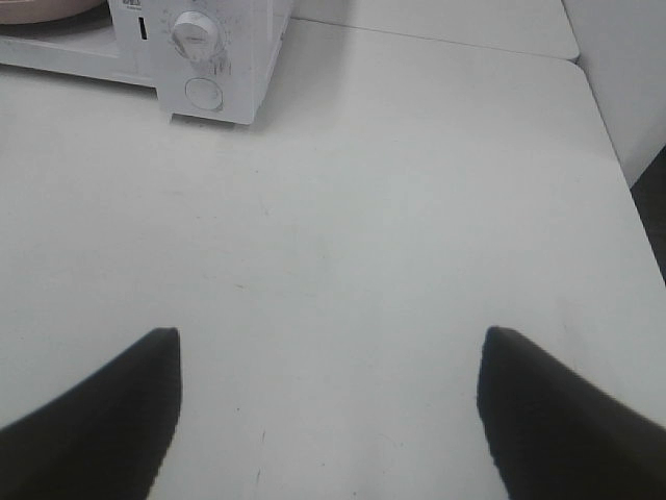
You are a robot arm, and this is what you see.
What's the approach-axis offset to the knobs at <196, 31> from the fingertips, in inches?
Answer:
14.1
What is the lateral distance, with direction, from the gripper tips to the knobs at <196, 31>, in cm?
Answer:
10.4 to the left
